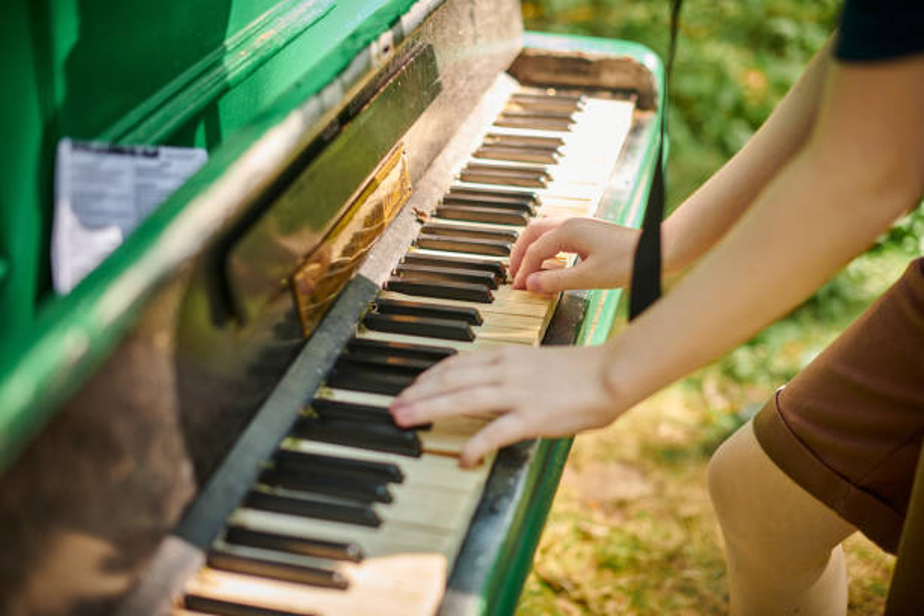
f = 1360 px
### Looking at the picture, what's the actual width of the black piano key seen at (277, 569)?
About 1.0 cm, judging by the image.

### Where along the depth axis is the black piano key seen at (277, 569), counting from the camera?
It's 82.6 cm away.

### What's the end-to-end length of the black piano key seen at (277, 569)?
It measures roughly 8.7 cm.

